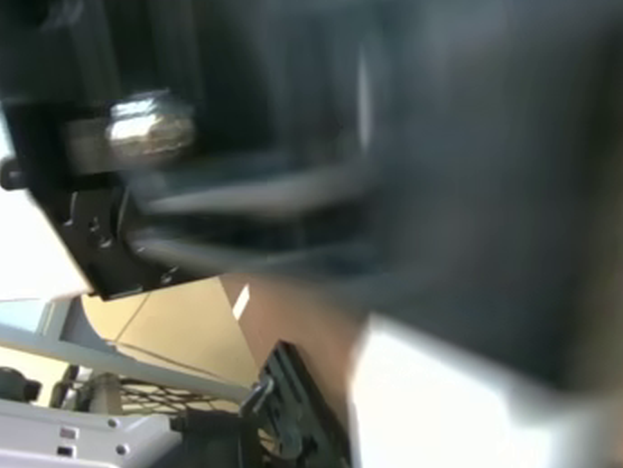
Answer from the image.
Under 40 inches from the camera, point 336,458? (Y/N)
Y
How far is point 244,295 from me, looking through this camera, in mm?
776 millimeters, roughly.
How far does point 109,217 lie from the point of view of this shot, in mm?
Roughly 207 millimeters.
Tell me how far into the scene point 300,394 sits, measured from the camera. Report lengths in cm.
About 56 centimeters.
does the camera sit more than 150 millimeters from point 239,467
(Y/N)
Y
